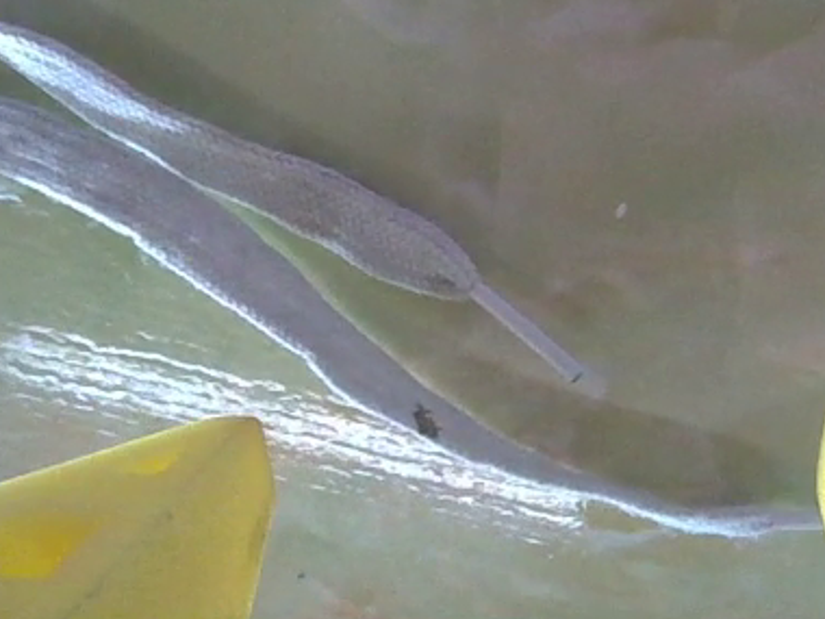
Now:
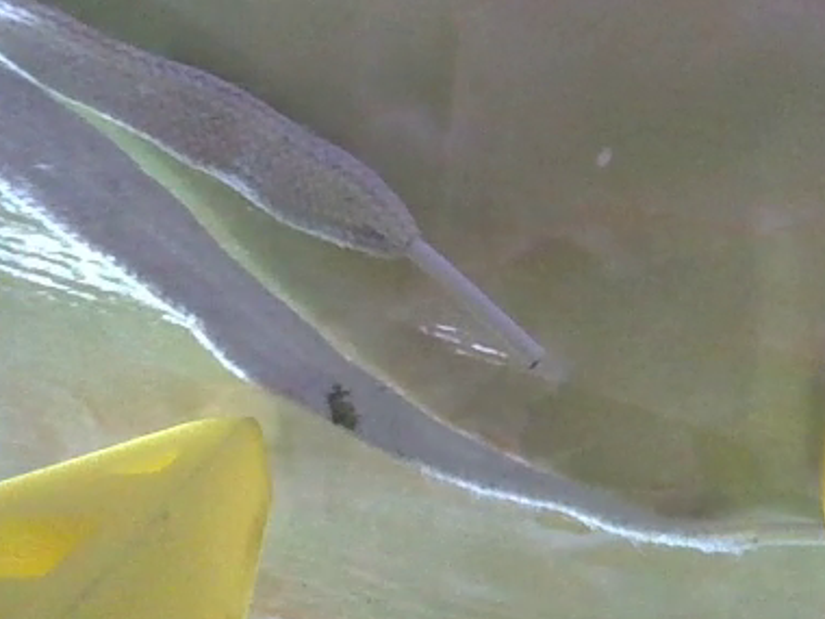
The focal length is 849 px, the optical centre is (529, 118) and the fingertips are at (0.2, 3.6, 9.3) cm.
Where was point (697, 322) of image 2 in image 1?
[706, 340]
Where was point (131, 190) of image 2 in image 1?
[256, 255]
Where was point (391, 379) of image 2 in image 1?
[462, 403]
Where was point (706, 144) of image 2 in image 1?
[700, 196]
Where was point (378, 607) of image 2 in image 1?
[457, 611]
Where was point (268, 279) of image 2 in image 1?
[361, 323]
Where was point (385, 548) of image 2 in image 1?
[461, 555]
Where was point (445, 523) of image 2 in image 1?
[511, 529]
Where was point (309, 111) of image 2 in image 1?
[392, 188]
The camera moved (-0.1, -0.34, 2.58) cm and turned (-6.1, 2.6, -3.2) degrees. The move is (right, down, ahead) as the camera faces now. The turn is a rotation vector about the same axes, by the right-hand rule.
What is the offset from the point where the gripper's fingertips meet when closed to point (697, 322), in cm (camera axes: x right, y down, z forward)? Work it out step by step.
Same point in image 1: (706, 340)
Lens distortion: small
With the camera's turn undone = (706, 340) rotated by (6.1, -2.6, 3.2) degrees = (653, 252)
Shift in y = 252 - 322 = -70 px
Pixels from centre = 252 - 118 = 134 px
Depth = (focal length * move down - pixels from centre * move ahead) / shift = (849 * (-0.34) - 134 * 2.58) / (-70) = (-288.66 - 345.72) / (-70) = -634.38 / (-70) = 9.1 cm
Right of the camera = (x - centre x) * depth / focal length = (697 - 529) * 9.1 / 849 = 1.8 cm
Down from the camera = (y - centre y) * depth / focal length = (322 - 118) * 9.1 / 849 = 2.2 cm
From the fingertips = (right, down, depth) - fingertips = (1.8, 2.2, 9.1) - (0.2, 3.6, 9.3) = (1.6, -1.4, -0.2) cm
Between the fingers? maybe
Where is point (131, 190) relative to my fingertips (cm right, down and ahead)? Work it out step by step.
Same point in image 1: (256, 255)
Lens distortion: small
With the camera's turn undone = (256, 255) rotated by (6.1, -2.6, 3.2) degrees = (211, 148)
Shift in x = 211 - 131 = 80 px
Pixels from centre = 211 - 529 = -318 px
Depth = (focal length * move right - pixels from centre * move ahead) / shift = (849 * (-0.1) - (-318) * 2.58) / 80 = (-84.9 - (-820.44)) / 80 = 735.54 / 80 = 9.2 cm
Right of the camera = (x - centre x) * depth / focal length = (131 - 529) * 9.2 / 849 = -4.3 cm
Down from the camera = (y - centre y) * depth / focal length = (190 - 118) * 9.2 / 849 = 0.8 cm
From the fingertips = (right, down, depth) - fingertips = (-4.3, 0.8, 9.2) - (0.2, 3.6, 9.3) = (-4.5, -2.8, -0.1) cm
Between the fingers? no
